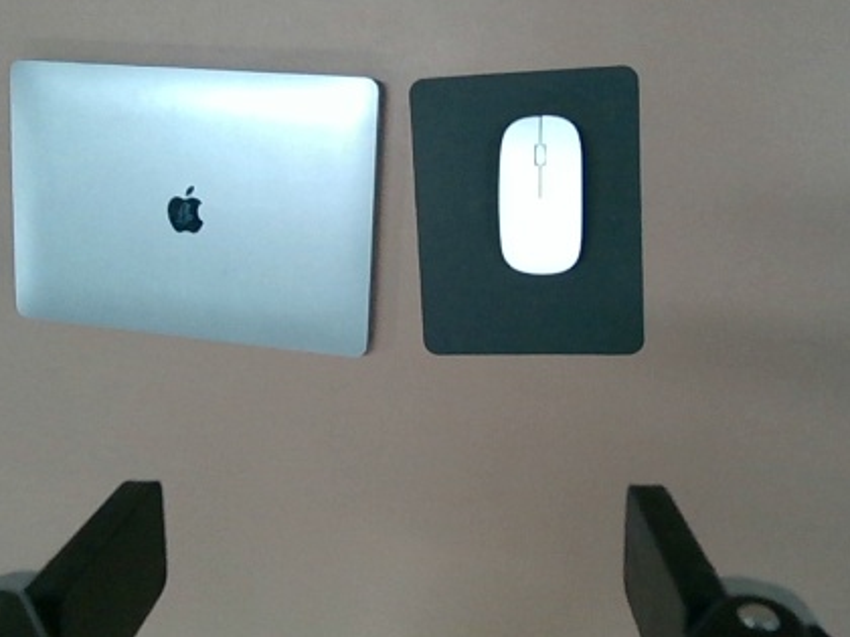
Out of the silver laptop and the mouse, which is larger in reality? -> silver laptop
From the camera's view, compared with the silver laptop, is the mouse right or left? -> right
